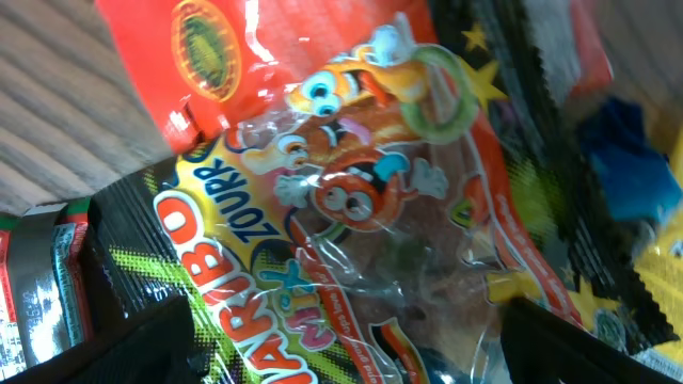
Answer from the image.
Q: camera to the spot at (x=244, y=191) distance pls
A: 10.8 cm
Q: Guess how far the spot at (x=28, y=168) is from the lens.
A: 11.9 cm
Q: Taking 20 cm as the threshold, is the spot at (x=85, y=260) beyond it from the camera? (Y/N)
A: N
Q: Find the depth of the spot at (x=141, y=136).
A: 12.4 cm
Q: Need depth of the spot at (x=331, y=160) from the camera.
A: 10.8 cm
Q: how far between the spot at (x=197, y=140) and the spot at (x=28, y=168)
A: 6.2 cm
